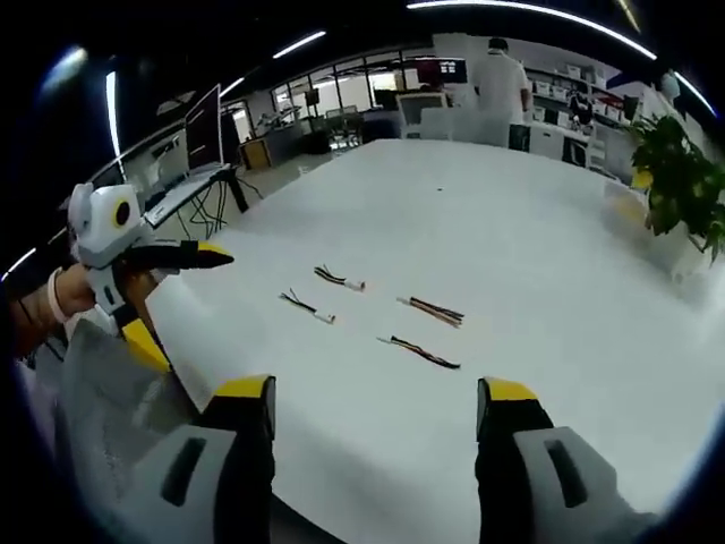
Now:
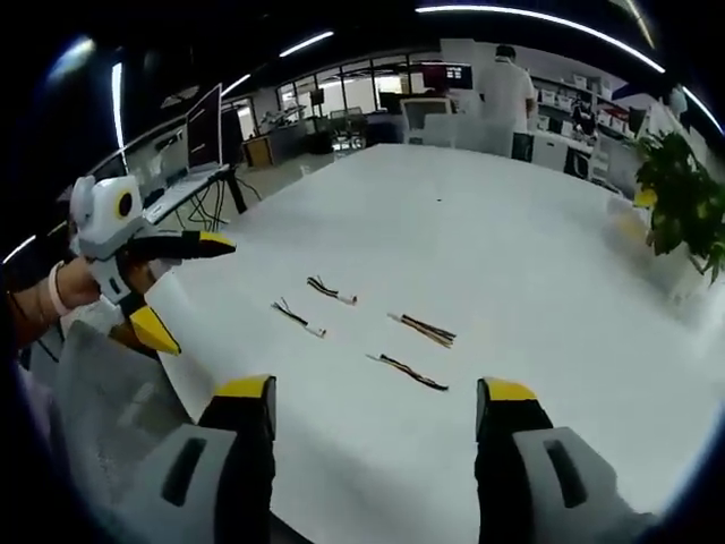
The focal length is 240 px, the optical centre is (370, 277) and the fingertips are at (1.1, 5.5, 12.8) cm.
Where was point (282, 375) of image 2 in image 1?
[283, 371]
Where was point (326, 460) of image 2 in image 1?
[327, 458]
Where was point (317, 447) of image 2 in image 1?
[319, 445]
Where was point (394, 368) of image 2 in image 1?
[405, 349]
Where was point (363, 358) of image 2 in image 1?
[373, 341]
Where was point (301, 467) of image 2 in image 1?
[303, 466]
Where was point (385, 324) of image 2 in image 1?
[395, 308]
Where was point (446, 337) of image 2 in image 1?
[455, 317]
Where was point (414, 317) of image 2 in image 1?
[422, 299]
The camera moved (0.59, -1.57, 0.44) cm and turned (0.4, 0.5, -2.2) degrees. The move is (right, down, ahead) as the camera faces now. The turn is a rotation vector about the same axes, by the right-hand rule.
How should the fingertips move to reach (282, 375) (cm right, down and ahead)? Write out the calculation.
In image 1: (283, 371)
Lens distortion: too large to triangulate
Depth by eye: about 23.7 cm
Right of the camera: about -9.7 cm
Down from the camera: about 10.9 cm
From the fingertips = (right, down, depth) - fingertips = (-9.7, 10.9, 23.7) - (1.1, 5.5, 12.8) = (-10.8, 5.4, 10.9) cm
If I closed now, would that point be between the fingertips? no
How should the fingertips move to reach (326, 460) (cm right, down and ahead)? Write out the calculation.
In image 1: (327, 458)
Lens distortion: too large to triangulate
Depth by eye: about 16.6 cm
Right of the camera: about -3.9 cm
Down from the camera: about 16.4 cm
From the fingertips = (right, down, depth) - fingertips = (-3.9, 16.4, 16.6) - (1.1, 5.5, 12.8) = (-5.0, 10.9, 3.8) cm
If I closed now, would that point be between the fingertips? no
